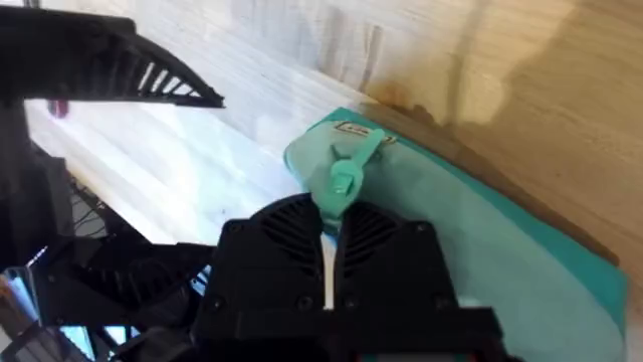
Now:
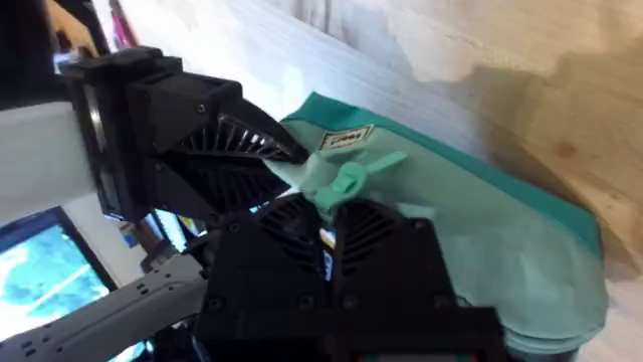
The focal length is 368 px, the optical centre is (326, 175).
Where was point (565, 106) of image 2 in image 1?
out of view
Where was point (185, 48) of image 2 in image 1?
hidden
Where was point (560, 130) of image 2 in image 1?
out of view
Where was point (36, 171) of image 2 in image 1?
out of view
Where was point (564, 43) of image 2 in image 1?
out of view
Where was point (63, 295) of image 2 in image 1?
out of view
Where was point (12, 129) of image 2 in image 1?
out of view
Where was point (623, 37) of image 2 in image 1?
out of view
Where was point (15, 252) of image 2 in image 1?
out of view
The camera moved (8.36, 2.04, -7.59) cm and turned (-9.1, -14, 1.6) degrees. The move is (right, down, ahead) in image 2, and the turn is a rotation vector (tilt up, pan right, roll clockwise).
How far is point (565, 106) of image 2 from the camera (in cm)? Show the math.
Match in image 1: out of view, so can't triangulate
Depth ~ 21.0 cm
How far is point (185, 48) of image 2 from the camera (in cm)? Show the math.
Match in image 1: hidden, so can't triangulate
Depth ~ 49.4 cm
